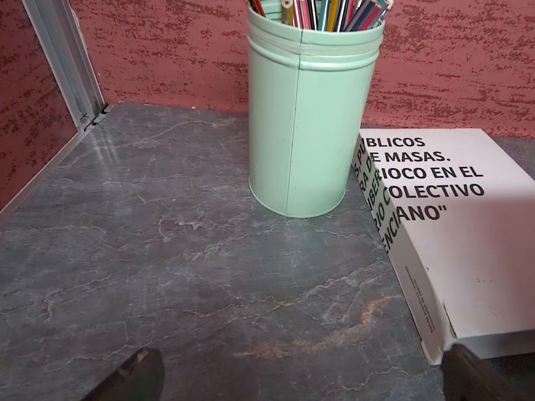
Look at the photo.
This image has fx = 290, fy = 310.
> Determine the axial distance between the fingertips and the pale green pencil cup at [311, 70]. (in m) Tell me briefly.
Estimated 0.144 metres.
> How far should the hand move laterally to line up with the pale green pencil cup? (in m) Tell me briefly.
About 0.007 metres to the right, I think.
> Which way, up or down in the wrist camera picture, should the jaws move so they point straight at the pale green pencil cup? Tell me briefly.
Up, in the image.
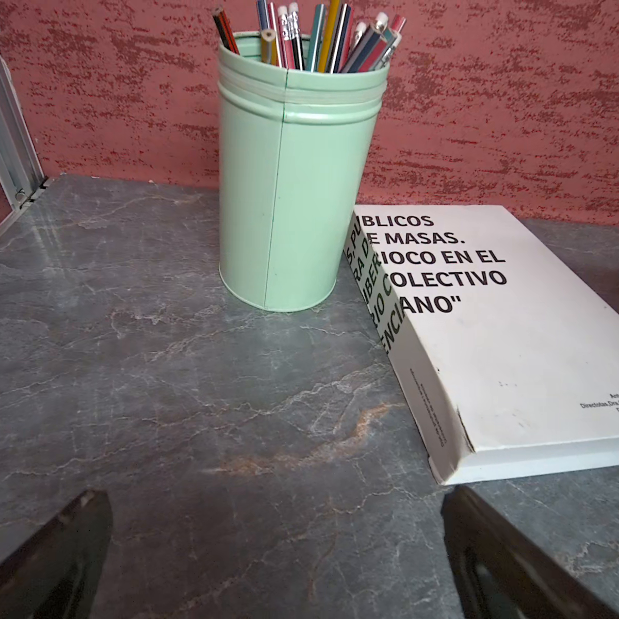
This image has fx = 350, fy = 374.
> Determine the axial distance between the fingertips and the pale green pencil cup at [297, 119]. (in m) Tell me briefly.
Estimated 0.143 metres.
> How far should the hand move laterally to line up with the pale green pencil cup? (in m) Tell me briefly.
About 0.012 metres to the right, I think.
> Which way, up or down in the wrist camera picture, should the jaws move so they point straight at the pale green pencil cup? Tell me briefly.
Up, in the image.
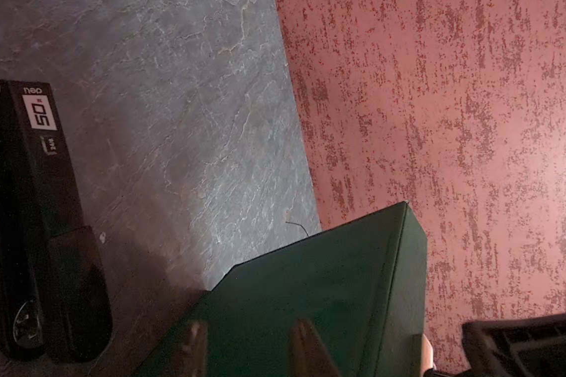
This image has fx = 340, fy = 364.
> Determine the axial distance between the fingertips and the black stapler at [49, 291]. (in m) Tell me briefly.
Estimated 0.059 metres.
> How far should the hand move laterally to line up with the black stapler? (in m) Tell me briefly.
About 0.101 metres to the left, I think.
